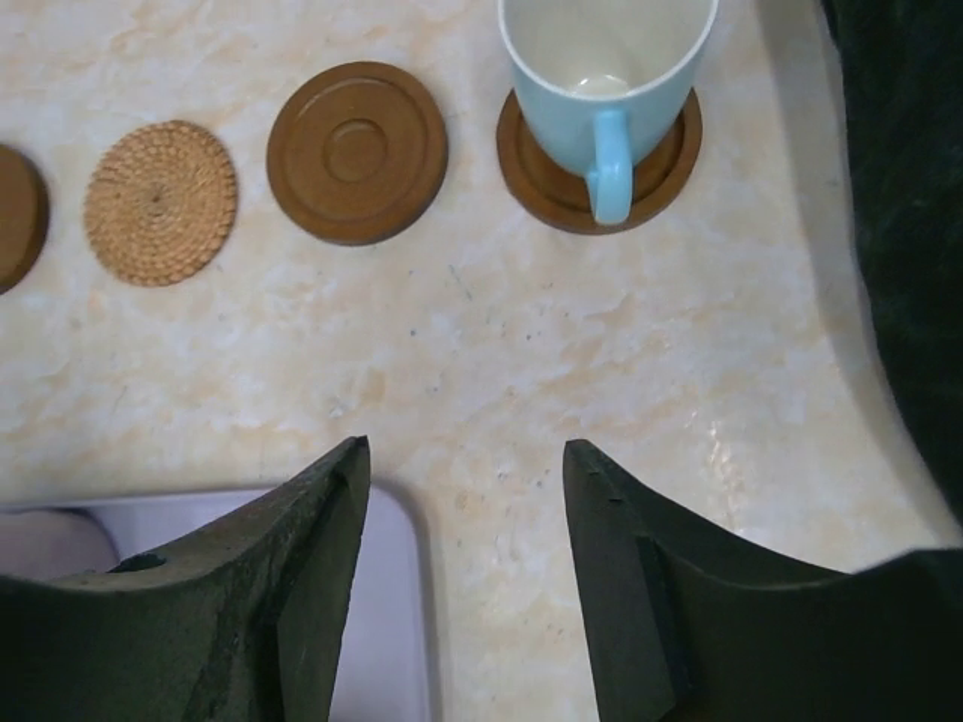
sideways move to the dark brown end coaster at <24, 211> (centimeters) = left: 29.2
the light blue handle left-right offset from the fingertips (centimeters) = right: 5.2
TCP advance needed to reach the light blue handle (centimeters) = 11.4
